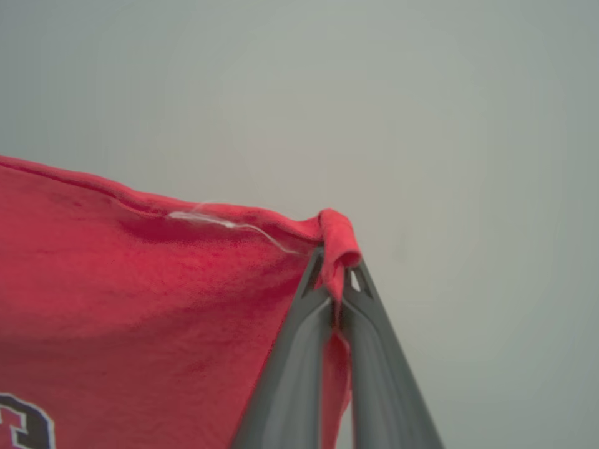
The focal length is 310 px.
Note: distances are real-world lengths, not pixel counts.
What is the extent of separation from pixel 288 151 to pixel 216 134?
104 millimetres

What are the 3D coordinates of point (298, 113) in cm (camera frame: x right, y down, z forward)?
(-0.1, -14.4, 40.0)

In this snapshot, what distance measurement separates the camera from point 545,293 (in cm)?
31.1

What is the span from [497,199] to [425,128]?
11.8cm

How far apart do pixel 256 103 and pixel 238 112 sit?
2.9cm

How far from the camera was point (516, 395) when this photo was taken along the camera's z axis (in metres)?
0.36

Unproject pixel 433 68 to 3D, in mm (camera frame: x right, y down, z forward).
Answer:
(158, -186, 348)

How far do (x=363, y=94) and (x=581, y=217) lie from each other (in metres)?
0.27

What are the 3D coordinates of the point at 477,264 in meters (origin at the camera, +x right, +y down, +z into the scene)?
(0.197, 0.044, 0.325)

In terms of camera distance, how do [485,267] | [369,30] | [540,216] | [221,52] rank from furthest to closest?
1. [221,52]
2. [369,30]
3. [485,267]
4. [540,216]

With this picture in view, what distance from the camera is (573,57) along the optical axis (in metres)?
0.30

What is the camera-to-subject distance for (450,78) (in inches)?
13.56

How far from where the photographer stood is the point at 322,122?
394mm

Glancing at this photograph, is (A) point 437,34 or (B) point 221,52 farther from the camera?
(B) point 221,52

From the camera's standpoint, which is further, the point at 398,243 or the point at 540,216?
the point at 398,243

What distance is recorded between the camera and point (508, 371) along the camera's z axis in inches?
14.01

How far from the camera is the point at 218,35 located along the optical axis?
15.55 inches

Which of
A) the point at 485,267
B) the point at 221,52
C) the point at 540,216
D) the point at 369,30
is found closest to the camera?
the point at 540,216

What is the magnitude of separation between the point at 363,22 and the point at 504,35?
16.3cm

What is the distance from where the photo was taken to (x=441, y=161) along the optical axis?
356 millimetres

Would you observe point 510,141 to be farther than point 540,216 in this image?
Yes

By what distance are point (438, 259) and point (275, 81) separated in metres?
0.30

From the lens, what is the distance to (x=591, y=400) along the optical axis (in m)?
0.34
